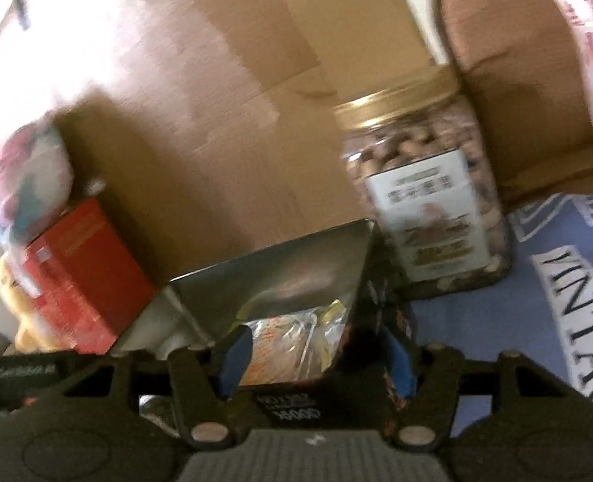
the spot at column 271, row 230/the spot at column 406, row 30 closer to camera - the spot at column 406, row 30
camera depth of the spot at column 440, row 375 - 75 mm
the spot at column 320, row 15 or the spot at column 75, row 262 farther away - the spot at column 75, row 262
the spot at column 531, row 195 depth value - 253 mm
